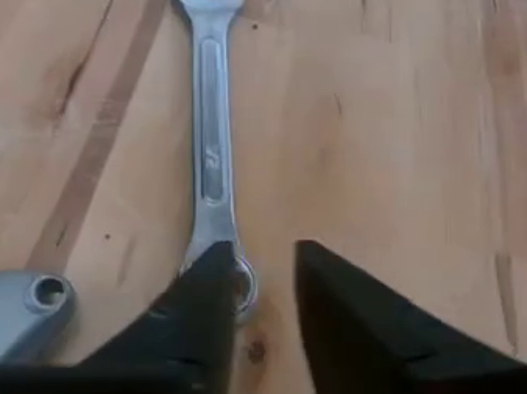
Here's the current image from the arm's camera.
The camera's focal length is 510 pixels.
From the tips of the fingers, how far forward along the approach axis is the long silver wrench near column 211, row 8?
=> 8.5 cm
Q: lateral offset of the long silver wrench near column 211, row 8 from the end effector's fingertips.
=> left: 1.4 cm
